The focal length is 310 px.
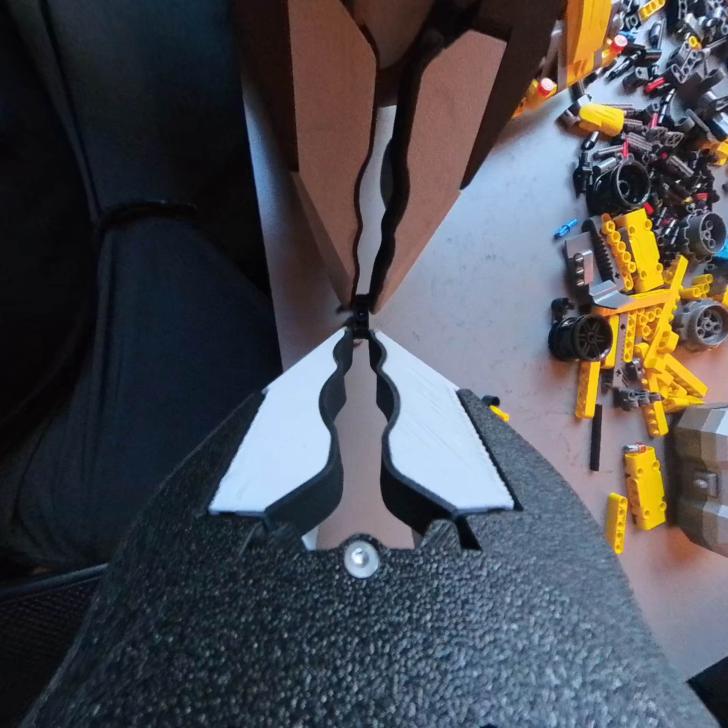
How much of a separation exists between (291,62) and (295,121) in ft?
0.044

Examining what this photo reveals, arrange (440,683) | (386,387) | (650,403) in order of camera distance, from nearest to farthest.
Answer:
(440,683) → (386,387) → (650,403)

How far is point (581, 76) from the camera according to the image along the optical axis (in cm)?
17.8

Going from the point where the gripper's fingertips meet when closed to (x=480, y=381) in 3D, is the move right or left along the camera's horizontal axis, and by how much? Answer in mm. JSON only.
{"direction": "right", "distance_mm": 74}

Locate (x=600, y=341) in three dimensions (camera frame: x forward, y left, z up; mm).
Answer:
(195, -151, 14)

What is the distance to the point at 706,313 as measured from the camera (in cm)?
22.7

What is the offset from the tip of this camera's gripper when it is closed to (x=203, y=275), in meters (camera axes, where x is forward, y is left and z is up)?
(0.084, 0.124, 0.055)

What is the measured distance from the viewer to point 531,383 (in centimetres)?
20.3

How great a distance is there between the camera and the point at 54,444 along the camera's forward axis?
0.199m

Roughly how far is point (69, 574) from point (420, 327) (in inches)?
9.51

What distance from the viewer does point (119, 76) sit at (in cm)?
21.2

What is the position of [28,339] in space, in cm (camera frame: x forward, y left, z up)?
(17.3, 19.0, 1.4)

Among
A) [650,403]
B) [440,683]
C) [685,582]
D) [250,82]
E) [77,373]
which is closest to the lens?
[440,683]

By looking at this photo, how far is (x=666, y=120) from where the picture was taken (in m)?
0.223

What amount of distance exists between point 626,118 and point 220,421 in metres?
0.365

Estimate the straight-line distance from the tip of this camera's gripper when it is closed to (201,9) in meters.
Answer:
0.295

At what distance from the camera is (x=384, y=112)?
170mm

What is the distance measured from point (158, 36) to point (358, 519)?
359mm

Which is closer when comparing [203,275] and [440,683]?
[440,683]

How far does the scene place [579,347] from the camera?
18.8cm

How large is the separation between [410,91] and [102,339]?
0.231 meters

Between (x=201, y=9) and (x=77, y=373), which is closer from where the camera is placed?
(x=77, y=373)

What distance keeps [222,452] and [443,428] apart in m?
0.057

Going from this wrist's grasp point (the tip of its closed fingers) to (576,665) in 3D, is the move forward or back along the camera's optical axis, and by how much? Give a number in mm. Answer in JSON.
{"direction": "back", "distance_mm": 112}

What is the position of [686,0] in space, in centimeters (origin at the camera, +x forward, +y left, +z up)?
(23.2, -24.5, 27.5)

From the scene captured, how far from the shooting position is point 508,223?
197 mm
